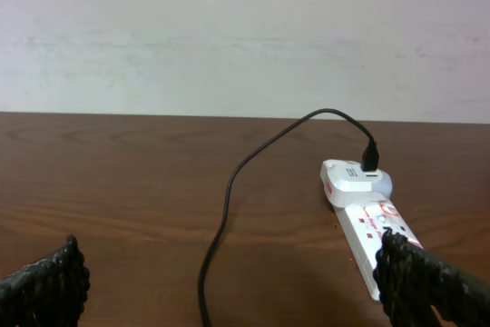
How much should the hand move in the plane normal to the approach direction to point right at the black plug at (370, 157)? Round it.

right: 16 cm, then down: 6 cm

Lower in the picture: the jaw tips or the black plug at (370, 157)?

the jaw tips

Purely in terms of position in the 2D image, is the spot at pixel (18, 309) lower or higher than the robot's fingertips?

lower

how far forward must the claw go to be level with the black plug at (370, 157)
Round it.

23 cm

